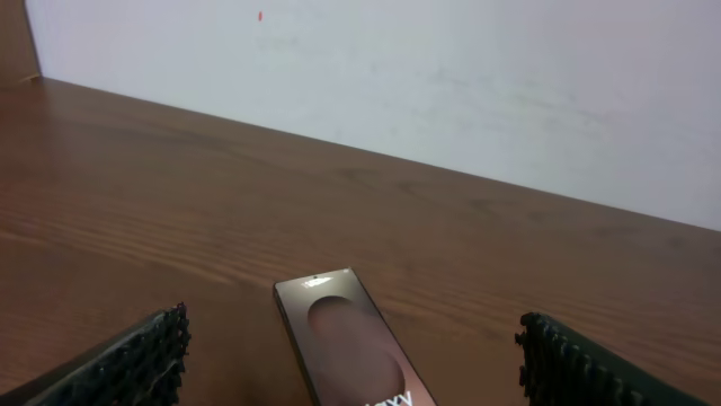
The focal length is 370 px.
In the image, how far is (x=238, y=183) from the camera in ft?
1.47

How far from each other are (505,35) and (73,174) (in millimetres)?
573

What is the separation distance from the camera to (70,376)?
0.205 ft

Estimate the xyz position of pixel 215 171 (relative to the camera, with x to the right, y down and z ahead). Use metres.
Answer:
(-0.185, -0.040, 0.458)

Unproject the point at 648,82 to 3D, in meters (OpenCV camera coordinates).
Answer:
(0.428, -0.182, 0.545)

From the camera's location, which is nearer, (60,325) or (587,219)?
(60,325)

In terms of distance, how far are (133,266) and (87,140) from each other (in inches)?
10.00

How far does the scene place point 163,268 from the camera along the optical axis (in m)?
0.31

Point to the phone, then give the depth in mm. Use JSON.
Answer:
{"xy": [337, 337], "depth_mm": 281}

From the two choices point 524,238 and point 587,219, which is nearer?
point 524,238

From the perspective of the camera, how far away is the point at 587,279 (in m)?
0.44

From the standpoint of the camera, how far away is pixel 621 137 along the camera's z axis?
0.59 meters

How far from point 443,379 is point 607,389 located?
24.0 cm

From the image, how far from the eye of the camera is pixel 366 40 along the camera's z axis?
536 mm

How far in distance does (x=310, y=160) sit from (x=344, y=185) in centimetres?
7.7

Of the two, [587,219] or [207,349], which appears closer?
[207,349]

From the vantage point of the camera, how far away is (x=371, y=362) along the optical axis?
0.883 ft

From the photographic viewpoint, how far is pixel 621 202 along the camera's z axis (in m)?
0.65
